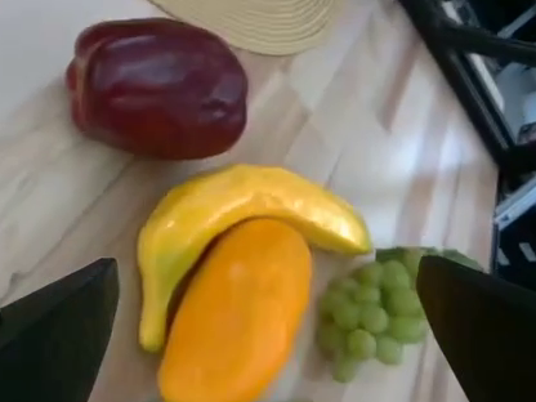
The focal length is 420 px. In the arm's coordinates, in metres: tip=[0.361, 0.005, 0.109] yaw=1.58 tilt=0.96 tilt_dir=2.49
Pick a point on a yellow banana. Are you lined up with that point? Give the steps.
Yellow banana: pixel (240, 192)
Going straight down, the gripper lands at: (91, 311)
Offset right in the picture ≈ 0.058 m
Offset up in the picture ≈ 0.061 m
Picture right, in the arm's axes = (cos(yaw), sin(yaw)) = (cos(1.58), sin(1.58)) = (-0.009, 1.000)
Picture up, in the arm's axes = (-sin(yaw), cos(yaw)) = (-1.000, -0.009)
Move = offset right × picture right + offset up × picture up = 0.058 × (-0.009, 1.000) + 0.061 × (-1.000, -0.009) = (-0.062, 0.057) m
Goal = tip + move = (0.361, 0.005) + (-0.062, 0.057) = (0.299, 0.062) m
Distance to move = √((-0.062)² + 0.057²) = 0.084 m
Lined up (within 0.02 m)? 0.084 ≥ 0.02, so no
